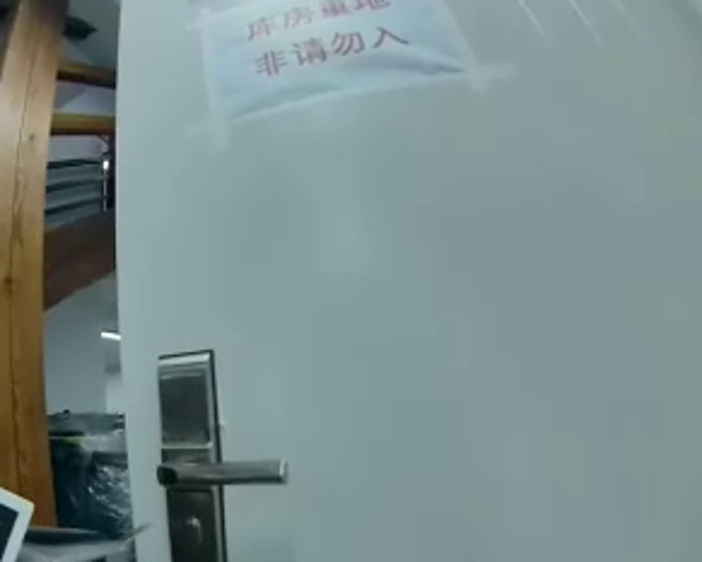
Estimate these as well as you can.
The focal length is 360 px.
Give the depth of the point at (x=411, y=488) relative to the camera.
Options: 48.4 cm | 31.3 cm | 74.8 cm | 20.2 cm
31.3 cm
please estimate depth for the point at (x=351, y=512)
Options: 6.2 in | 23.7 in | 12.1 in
12.1 in
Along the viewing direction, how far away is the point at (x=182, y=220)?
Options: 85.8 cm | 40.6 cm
40.6 cm
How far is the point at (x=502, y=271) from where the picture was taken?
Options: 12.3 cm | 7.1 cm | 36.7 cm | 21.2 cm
36.7 cm
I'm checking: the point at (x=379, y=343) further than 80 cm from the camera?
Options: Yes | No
No
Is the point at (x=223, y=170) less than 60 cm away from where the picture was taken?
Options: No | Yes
Yes
